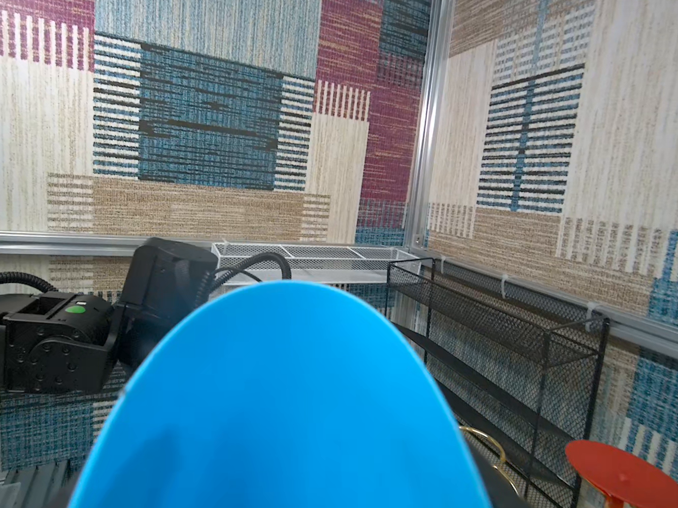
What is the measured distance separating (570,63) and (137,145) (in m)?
0.71

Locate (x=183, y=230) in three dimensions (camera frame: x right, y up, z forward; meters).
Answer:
(-0.295, 0.041, 0.610)

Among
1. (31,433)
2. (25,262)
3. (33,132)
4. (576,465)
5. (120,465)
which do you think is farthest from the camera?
(31,433)

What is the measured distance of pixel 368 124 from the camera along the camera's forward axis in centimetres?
76.7

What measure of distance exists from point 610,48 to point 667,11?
0.198 ft

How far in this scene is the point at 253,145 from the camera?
64.6 cm

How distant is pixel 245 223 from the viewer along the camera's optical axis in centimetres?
67.0

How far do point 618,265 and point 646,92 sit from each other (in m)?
0.22

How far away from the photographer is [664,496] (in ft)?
1.05

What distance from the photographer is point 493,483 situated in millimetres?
92

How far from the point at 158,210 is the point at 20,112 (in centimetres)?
24.2

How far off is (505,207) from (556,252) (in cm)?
11.4

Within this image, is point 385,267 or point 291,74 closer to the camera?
point 291,74

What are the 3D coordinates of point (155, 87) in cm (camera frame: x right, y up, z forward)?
(-31.7, 26.8, 53.7)

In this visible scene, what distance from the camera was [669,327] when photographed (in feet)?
1.60

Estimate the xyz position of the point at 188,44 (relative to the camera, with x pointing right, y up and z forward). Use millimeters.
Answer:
(-263, 342, 549)

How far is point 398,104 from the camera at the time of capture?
0.80 meters

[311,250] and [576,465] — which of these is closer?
[576,465]

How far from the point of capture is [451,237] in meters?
0.80

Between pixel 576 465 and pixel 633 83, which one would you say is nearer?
pixel 576 465

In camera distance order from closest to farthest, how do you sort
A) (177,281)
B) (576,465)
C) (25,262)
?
(177,281) < (576,465) < (25,262)

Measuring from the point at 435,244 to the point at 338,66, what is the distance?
0.43 meters

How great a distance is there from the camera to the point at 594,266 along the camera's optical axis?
22.72 inches
